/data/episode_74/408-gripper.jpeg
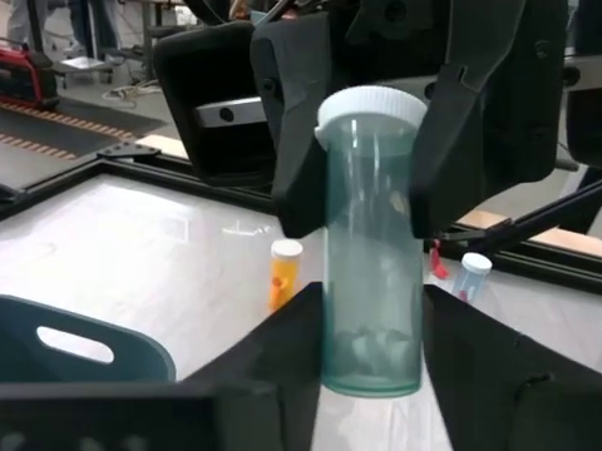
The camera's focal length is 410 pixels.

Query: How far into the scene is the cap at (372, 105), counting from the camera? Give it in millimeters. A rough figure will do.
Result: 89 millimetres.
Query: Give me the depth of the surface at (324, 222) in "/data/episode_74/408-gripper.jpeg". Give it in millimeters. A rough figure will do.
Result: 93 millimetres.
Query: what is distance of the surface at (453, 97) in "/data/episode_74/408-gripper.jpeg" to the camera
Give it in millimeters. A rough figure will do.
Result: 90 millimetres.
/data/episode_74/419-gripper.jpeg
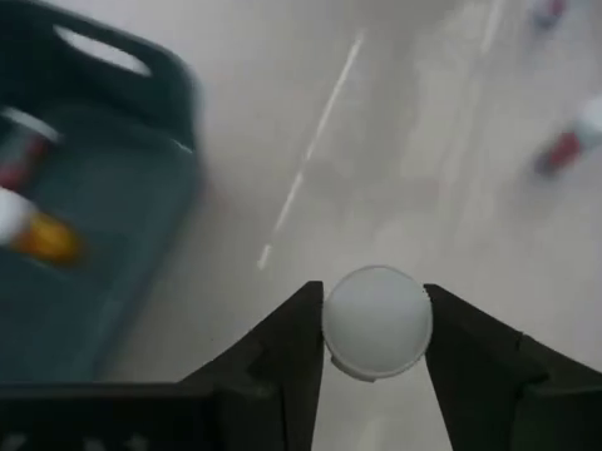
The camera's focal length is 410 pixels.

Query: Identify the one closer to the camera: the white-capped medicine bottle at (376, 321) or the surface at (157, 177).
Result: The white-capped medicine bottle at (376, 321).
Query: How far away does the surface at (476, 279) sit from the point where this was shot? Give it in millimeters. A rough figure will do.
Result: 249 millimetres.
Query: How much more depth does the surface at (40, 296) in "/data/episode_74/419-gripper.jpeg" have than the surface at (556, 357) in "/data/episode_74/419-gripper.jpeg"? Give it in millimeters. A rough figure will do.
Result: 185 millimetres.
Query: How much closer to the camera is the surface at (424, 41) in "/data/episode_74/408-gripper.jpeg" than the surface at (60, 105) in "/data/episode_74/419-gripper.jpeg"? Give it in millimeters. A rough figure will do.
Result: 142 millimetres.
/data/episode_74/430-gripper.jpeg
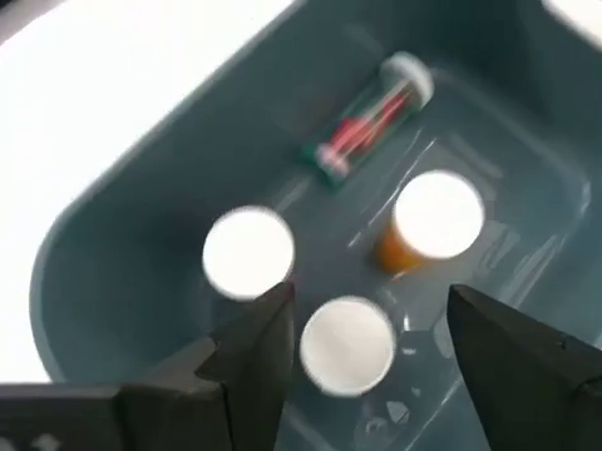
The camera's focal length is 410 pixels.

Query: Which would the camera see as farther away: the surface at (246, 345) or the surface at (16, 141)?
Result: The surface at (16, 141).
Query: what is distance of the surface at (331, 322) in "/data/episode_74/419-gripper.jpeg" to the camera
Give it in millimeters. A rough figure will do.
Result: 91 millimetres.
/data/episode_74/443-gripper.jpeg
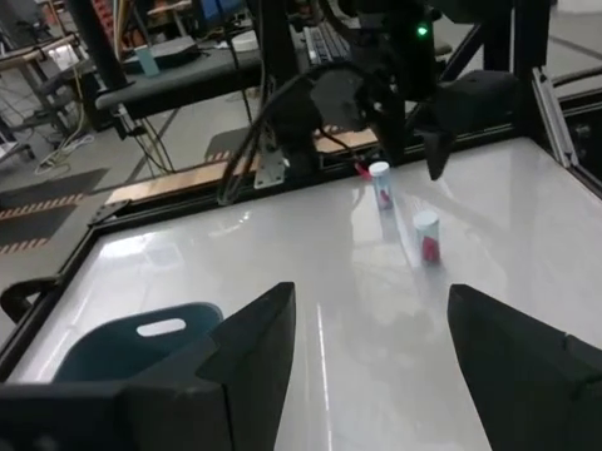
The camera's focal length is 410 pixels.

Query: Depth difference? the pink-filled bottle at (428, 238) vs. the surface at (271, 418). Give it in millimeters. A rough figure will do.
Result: 339 millimetres.
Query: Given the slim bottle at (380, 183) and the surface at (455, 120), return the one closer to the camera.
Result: The surface at (455, 120).
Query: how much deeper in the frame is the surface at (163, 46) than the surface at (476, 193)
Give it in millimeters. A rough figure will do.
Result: 524 millimetres.
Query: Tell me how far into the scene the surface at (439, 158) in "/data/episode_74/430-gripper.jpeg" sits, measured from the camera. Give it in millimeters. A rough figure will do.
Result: 187 millimetres.
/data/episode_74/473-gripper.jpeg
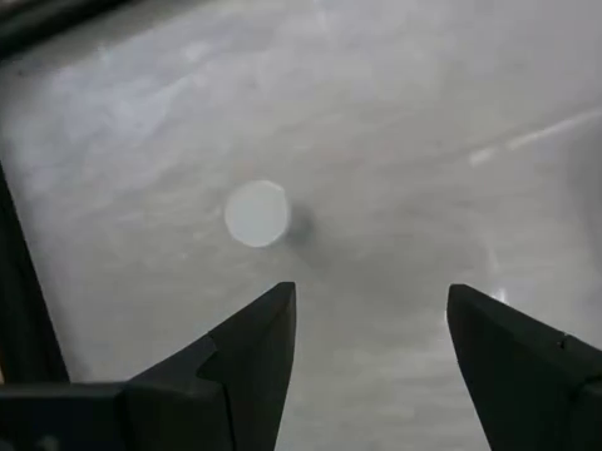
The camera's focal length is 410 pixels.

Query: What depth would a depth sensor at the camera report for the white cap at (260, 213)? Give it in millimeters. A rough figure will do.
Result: 165 millimetres.
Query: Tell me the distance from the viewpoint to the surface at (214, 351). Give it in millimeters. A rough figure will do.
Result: 69 millimetres.
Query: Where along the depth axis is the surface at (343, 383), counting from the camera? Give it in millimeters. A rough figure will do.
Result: 218 millimetres.
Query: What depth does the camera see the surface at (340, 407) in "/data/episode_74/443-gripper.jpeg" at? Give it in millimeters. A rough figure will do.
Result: 342 millimetres.
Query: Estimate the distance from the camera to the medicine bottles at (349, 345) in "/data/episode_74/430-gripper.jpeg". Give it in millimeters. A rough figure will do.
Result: 110 millimetres.
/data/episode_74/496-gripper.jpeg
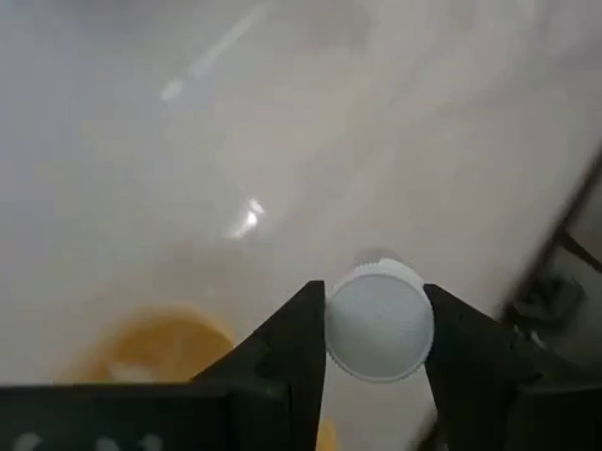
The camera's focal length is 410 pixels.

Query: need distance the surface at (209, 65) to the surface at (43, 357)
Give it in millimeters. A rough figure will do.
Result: 214 millimetres.
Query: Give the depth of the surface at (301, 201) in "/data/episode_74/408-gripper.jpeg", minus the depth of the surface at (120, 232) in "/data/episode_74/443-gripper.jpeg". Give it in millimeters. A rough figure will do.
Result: -612 millimetres.
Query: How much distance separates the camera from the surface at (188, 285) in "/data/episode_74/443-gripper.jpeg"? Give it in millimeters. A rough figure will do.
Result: 536 millimetres.
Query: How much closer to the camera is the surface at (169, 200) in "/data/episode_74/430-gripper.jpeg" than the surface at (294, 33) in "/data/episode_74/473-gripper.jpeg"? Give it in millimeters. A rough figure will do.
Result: 93 millimetres.
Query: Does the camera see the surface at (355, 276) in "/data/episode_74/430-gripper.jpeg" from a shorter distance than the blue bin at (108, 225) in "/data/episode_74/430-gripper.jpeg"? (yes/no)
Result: No.
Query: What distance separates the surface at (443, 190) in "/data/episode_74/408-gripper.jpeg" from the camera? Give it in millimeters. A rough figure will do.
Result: 77 millimetres.
